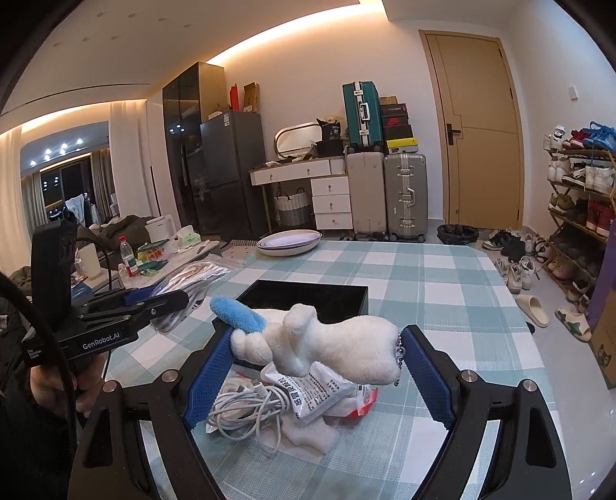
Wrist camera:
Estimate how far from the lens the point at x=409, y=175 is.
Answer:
165 centimetres.
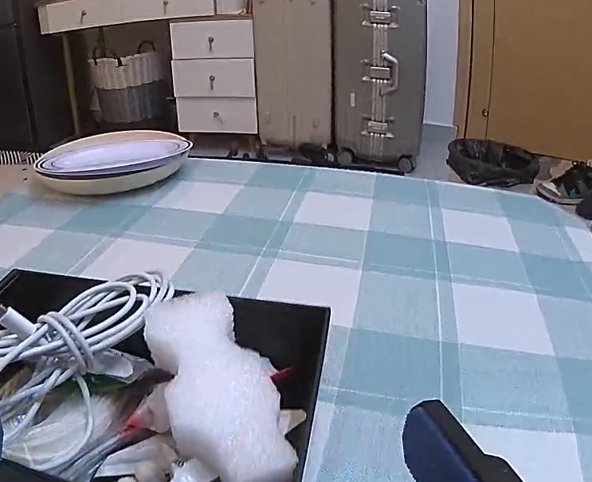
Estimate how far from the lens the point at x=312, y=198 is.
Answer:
53 centimetres.
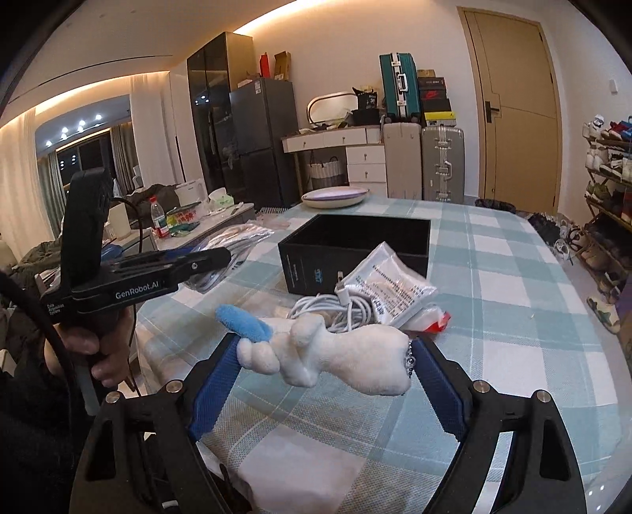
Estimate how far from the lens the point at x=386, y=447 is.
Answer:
14 centimetres.
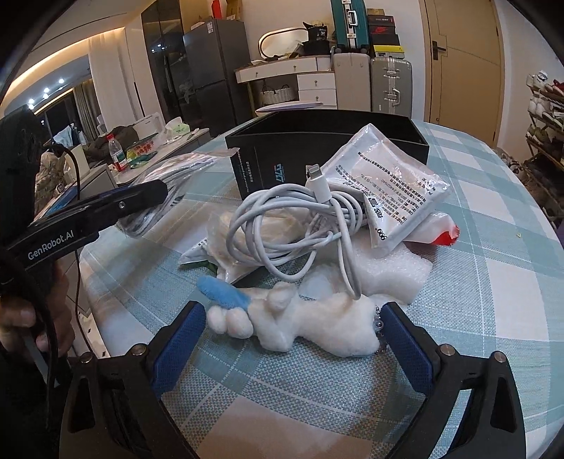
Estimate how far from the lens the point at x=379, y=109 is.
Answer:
145 centimetres.
